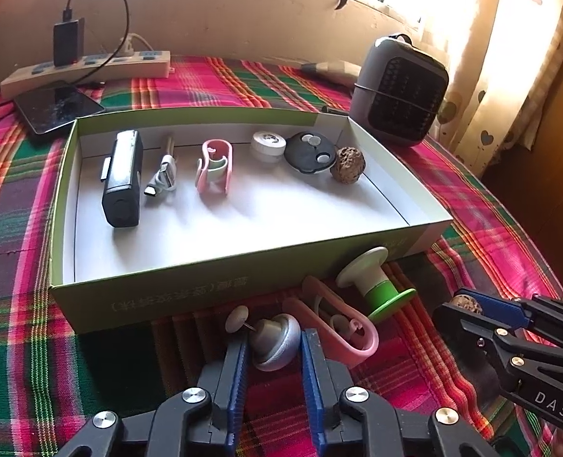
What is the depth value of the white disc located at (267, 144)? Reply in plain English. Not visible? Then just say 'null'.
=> In this image, the depth of the white disc located at (267, 144) is roughly 21.9 centimeters.
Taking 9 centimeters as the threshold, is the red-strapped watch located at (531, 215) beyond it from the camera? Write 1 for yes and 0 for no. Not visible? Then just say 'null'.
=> null
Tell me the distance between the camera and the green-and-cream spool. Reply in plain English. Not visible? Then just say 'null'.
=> Along the camera's viewing axis, the green-and-cream spool is 14.4 centimeters out.
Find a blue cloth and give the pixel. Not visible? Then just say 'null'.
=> null
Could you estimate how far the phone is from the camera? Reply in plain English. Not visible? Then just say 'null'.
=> The z-distance from the camera to the phone is 21.8 centimeters.
